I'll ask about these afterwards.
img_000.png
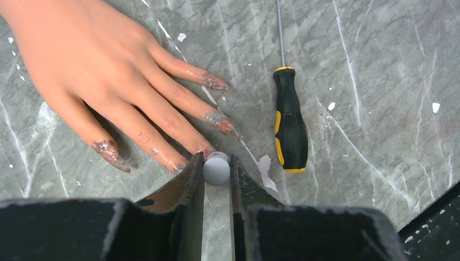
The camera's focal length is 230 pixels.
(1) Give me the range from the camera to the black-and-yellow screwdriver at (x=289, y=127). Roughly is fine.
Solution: 18cm
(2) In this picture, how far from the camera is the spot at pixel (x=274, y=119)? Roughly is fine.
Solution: 20cm
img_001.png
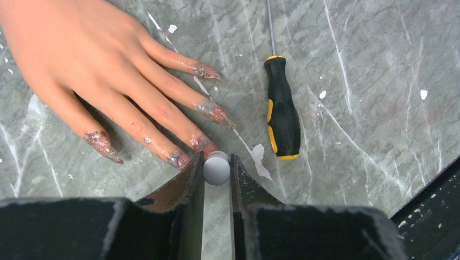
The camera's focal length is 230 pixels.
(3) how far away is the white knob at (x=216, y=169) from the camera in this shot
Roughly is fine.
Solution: 13cm
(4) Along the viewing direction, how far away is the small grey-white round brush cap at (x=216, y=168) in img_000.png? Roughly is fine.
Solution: 12cm
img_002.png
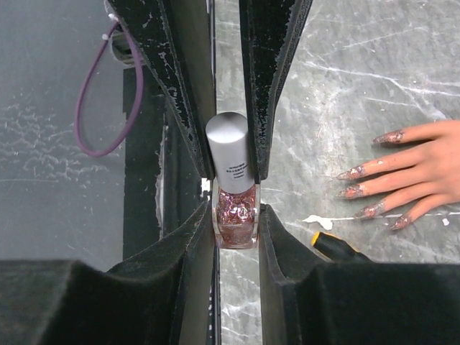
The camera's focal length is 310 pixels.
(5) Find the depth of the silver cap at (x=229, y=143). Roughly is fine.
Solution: 11cm
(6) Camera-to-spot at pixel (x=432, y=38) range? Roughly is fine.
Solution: 36cm
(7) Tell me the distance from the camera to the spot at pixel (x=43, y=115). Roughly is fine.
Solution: 48cm
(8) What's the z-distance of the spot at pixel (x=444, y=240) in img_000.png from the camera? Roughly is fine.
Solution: 22cm
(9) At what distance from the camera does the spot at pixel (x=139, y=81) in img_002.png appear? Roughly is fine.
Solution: 43cm
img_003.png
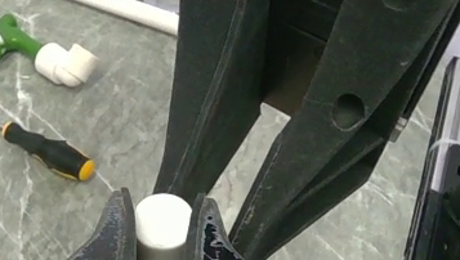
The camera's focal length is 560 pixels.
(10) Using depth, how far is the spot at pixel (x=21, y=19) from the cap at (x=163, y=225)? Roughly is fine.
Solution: 64cm
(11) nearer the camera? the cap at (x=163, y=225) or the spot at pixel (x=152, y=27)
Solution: The cap at (x=163, y=225)
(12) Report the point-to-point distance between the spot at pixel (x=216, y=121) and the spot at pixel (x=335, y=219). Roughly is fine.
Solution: 43cm
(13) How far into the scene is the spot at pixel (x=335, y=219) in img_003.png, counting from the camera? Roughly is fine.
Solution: 57cm
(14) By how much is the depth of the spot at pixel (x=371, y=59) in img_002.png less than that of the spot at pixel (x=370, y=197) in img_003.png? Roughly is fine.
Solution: 23cm
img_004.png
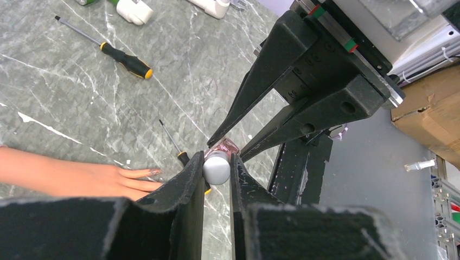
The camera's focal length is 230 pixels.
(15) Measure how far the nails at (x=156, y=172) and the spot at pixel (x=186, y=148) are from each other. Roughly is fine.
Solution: 8cm
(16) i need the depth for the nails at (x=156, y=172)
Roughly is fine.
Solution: 39cm
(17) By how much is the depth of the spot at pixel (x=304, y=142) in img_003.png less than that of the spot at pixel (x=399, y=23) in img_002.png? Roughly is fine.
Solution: 22cm
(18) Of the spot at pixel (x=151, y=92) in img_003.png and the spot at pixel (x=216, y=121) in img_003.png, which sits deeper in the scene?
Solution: The spot at pixel (x=151, y=92) in img_003.png
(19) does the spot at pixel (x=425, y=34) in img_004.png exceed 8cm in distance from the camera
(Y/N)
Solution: Y
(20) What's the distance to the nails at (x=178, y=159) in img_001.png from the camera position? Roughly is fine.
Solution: 17cm
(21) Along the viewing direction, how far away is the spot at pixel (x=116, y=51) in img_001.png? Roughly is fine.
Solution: 16cm
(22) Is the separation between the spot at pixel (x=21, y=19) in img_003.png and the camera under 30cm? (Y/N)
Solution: N
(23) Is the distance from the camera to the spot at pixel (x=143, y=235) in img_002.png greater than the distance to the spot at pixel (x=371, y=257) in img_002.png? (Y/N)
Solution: Y
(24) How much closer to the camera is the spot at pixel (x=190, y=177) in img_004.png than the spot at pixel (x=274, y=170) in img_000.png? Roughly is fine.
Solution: 10cm
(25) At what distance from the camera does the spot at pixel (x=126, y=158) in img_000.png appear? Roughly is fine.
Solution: 19cm
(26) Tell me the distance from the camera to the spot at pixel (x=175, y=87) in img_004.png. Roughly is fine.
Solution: 48cm
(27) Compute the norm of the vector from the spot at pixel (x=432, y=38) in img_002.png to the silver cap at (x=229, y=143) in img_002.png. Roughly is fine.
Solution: 38cm
